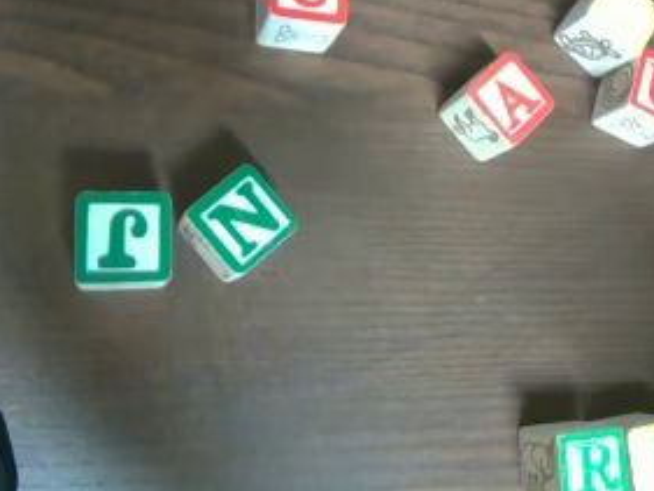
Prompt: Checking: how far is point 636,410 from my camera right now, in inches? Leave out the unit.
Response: 13.0

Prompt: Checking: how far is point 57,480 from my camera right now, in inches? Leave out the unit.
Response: 10.5

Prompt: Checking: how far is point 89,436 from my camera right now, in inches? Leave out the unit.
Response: 10.7

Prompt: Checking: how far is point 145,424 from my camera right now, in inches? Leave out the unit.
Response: 10.9

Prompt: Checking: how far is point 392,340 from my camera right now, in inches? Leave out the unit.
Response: 12.0

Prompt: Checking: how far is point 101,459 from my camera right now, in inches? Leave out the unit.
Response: 10.7

